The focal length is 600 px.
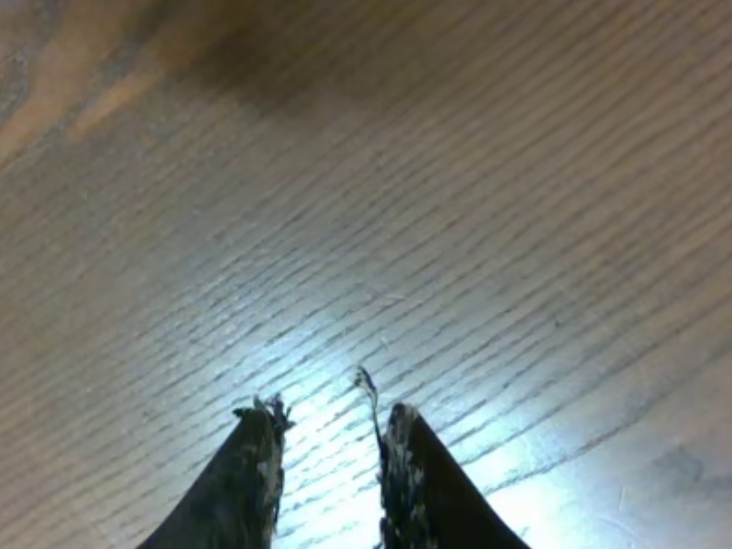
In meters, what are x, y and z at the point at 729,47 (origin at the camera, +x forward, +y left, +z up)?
(0.168, -0.099, 0.062)

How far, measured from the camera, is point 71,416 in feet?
0.607

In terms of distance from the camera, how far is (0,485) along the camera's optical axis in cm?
19.0

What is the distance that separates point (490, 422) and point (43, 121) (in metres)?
0.161

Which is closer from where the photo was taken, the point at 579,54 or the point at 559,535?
the point at 579,54

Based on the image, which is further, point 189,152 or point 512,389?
point 512,389

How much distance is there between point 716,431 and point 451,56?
0.476 feet

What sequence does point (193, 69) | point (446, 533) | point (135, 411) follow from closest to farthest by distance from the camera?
point (446, 533), point (193, 69), point (135, 411)

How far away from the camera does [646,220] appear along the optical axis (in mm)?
180

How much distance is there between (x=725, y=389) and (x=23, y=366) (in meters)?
0.220

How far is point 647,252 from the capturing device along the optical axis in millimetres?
183

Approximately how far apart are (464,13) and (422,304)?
8.2 centimetres

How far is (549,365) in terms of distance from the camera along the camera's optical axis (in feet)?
0.625

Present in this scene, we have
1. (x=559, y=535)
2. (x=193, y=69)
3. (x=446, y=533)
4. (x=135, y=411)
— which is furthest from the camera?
(x=559, y=535)

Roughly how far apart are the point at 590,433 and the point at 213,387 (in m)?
0.120

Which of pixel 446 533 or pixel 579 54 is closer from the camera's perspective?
pixel 446 533

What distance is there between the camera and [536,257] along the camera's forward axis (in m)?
0.181

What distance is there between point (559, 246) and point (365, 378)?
70 mm

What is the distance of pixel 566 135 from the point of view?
0.172 metres

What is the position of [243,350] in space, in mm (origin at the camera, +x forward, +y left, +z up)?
(183, 38, -23)

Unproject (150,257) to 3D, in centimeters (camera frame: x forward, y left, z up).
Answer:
(17.3, 6.4, 0.5)

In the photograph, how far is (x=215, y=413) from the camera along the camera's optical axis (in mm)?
188

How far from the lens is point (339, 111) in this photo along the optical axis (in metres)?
0.165
